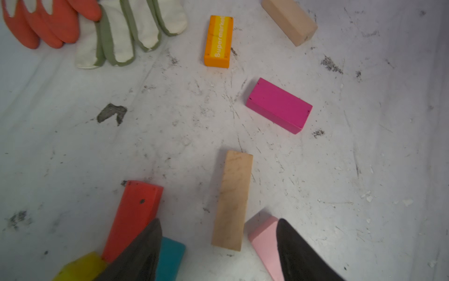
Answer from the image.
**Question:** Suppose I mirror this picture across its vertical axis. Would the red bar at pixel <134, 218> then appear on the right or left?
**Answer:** right

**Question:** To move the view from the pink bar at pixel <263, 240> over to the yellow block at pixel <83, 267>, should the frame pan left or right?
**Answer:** left

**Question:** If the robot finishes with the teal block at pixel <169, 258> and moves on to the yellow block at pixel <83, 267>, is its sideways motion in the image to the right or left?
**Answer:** left

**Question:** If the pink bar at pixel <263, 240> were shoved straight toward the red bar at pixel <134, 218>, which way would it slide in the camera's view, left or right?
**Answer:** left

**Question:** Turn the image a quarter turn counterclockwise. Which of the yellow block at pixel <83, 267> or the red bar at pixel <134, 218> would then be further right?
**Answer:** the yellow block

